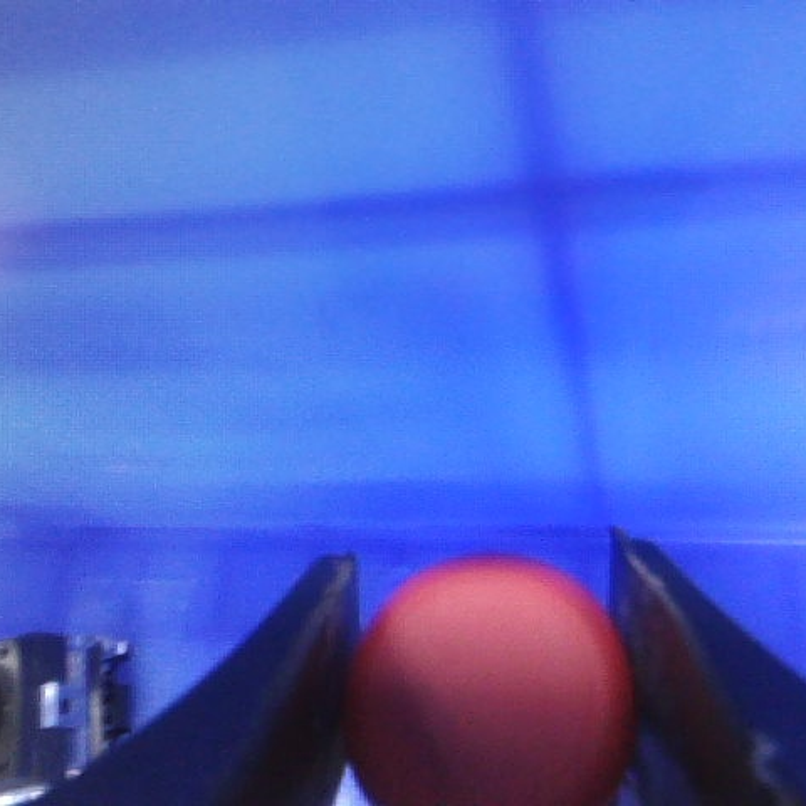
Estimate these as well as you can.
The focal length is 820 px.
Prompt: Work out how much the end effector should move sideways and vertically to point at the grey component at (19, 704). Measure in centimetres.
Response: left by 8.3 centimetres; down by 3.4 centimetres

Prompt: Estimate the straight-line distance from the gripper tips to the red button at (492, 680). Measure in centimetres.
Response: roughly 2.2 centimetres

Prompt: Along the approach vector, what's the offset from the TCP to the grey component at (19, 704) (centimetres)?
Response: roughly 2.1 centimetres

